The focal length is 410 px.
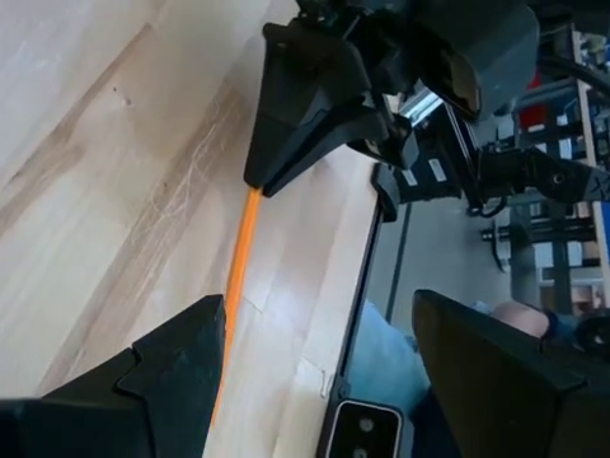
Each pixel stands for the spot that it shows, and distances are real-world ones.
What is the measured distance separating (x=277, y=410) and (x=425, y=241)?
2.883m

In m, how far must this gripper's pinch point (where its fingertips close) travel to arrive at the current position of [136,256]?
0.099

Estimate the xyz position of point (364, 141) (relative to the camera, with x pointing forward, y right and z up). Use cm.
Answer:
(29.6, 4.1, 6.2)

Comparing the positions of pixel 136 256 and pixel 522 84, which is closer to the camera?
pixel 136 256

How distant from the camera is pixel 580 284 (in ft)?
11.440

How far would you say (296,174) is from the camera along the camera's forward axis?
0.221 m

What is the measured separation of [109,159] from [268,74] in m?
0.091

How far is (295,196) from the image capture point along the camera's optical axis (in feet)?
0.905

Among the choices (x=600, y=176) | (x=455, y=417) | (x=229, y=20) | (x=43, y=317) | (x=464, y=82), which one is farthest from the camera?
(x=600, y=176)

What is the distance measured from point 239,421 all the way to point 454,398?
0.157 m

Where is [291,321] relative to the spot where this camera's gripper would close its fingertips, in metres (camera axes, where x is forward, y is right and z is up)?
(0.147, -0.012, -0.037)

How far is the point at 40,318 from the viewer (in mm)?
138

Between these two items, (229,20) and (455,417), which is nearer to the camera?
(455,417)

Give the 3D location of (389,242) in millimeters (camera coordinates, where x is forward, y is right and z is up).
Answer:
(2477, 496, -80)

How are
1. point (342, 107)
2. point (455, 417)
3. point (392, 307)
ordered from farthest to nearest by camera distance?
point (392, 307)
point (342, 107)
point (455, 417)

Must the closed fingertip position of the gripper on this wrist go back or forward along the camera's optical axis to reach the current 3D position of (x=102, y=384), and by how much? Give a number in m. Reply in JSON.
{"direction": "back", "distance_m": 0.051}

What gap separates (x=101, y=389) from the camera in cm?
5.8

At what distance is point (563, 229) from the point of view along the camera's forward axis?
3.638 meters

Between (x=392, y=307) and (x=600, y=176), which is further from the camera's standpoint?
(x=392, y=307)

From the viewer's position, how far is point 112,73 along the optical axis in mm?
172

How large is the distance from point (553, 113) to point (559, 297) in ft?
5.710

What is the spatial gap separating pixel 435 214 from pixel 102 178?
3258 millimetres

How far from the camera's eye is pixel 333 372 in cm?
29.0

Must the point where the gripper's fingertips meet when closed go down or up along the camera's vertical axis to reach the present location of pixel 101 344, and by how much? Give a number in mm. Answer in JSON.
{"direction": "down", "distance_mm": 25}

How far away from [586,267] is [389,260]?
82.45 inches

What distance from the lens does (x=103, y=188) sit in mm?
163

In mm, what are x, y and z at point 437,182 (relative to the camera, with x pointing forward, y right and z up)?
(630, 198, 69)
